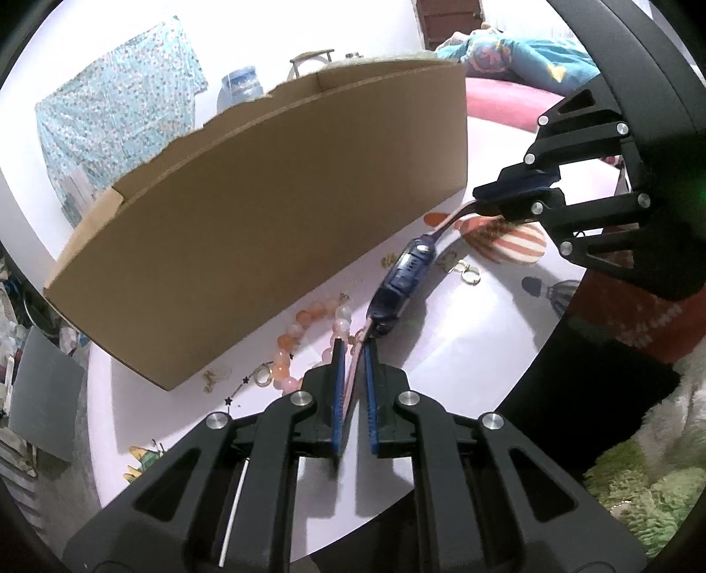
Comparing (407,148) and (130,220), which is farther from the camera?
(407,148)

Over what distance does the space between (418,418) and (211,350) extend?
13.4 centimetres

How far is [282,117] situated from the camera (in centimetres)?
9.9

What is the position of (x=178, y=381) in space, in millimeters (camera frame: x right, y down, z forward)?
(-117, 67, 143)

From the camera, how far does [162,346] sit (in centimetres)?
12.2

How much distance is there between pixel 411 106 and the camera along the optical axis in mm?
133

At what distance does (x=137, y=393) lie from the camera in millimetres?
152

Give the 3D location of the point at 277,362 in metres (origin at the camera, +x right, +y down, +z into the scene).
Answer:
(-0.044, 0.046, 0.144)

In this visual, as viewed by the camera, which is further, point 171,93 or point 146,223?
point 171,93

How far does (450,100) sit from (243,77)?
73.08 inches

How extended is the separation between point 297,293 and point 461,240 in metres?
0.113

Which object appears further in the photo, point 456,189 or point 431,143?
point 456,189

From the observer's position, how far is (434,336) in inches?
5.28

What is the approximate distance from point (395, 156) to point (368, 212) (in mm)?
39

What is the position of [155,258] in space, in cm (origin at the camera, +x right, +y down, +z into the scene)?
(-9.1, -1.0, 9.8)

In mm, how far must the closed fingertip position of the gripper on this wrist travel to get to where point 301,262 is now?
59

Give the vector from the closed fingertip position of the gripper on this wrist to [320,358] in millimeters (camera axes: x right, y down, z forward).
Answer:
(-18, 8, 11)

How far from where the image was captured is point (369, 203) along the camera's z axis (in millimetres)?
159

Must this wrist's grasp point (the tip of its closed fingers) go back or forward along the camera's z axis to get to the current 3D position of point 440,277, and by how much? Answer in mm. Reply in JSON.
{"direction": "forward", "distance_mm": 26}

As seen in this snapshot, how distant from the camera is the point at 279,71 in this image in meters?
1.579

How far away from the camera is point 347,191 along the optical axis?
145 mm

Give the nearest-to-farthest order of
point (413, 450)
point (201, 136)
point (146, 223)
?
point (413, 450) → point (146, 223) → point (201, 136)

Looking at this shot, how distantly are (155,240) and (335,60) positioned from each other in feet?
8.302

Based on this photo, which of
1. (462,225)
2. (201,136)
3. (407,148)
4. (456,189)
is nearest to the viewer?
(407,148)

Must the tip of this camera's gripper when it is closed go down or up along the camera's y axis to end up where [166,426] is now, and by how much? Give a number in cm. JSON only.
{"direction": "down", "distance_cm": 6.5}

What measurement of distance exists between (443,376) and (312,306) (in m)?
0.088

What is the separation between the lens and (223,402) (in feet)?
0.448
